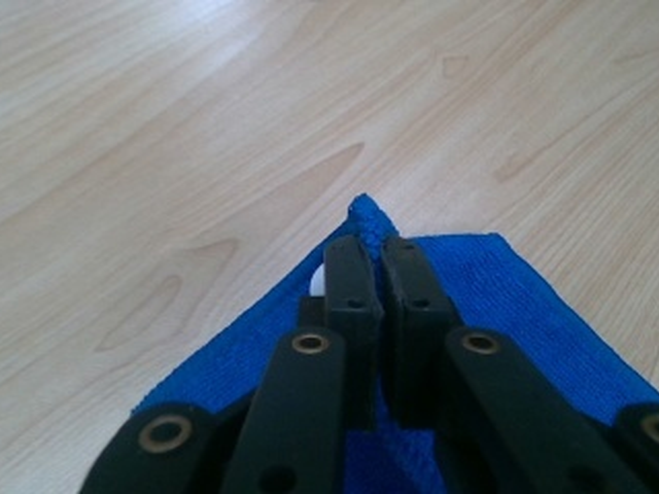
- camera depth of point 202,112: 8 inches
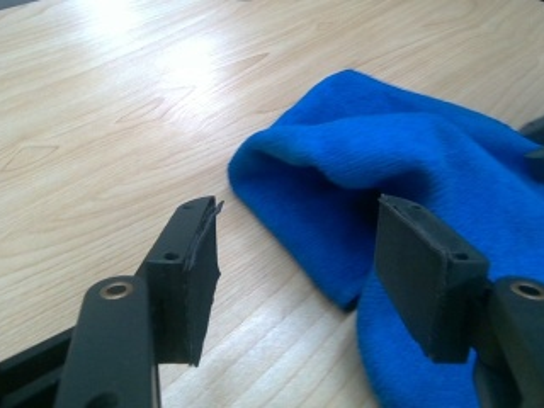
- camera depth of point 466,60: 12 inches
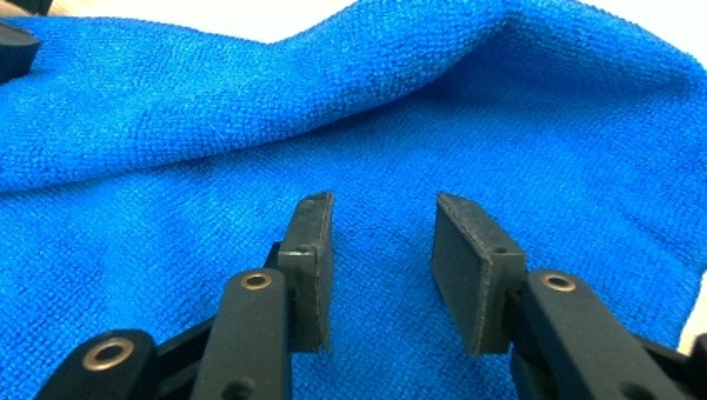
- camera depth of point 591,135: 5 inches
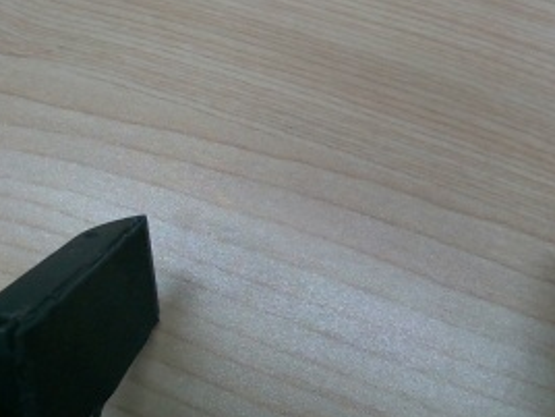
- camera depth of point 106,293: 3 inches
